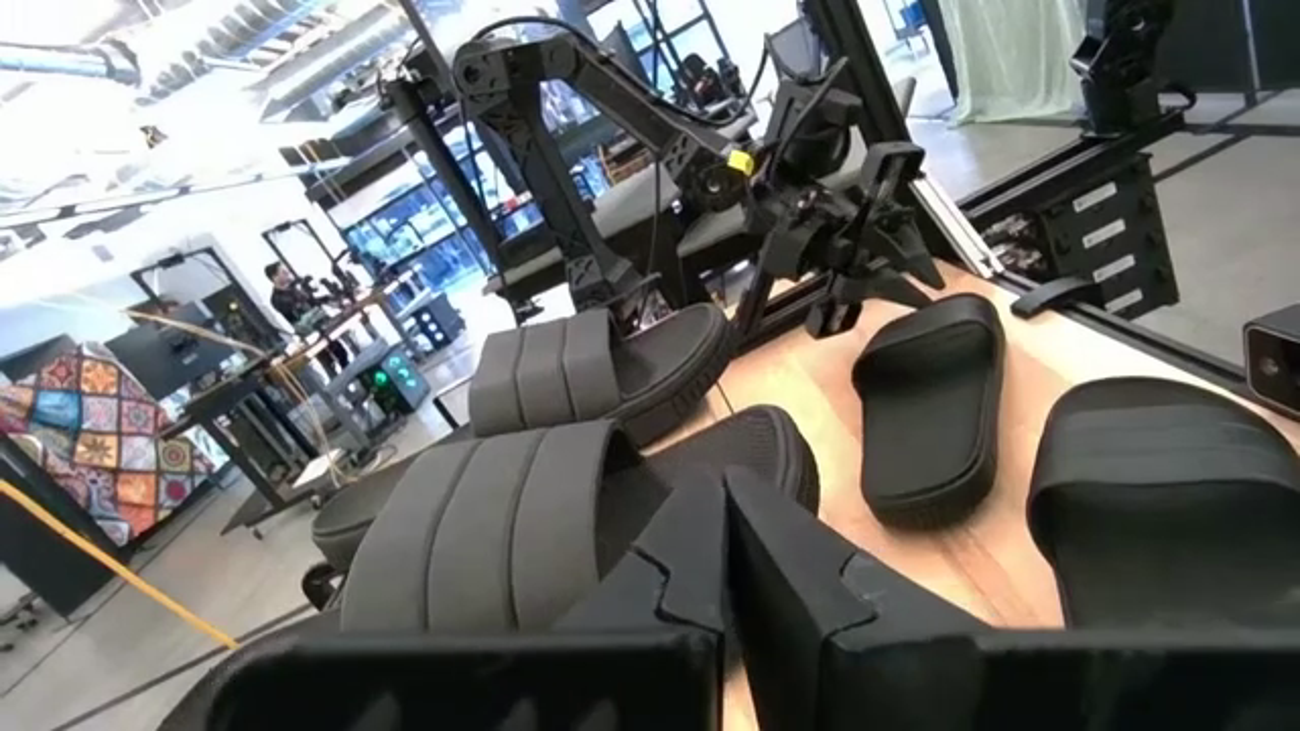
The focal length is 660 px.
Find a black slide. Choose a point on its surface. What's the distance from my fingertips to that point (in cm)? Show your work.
Where the fingertips would meet: pixel (716, 487), depth ≈ 11.0 cm
Black slide: pixel (927, 368), depth ≈ 47.3 cm
Forward = object depth − fingertip depth = 47.3 − 11.0 = 36.3 cm
Right of the fingertips ≈ 18.6 cm
Down from the fingertips ≈ -2.2 cm
Straight-line distance = √(forward² + right² + down²) = √(36.3² + 18.6² + (-2.2)²) = 40.8 cm
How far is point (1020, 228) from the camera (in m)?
0.74
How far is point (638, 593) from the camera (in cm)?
6.4
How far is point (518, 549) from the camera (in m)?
0.19
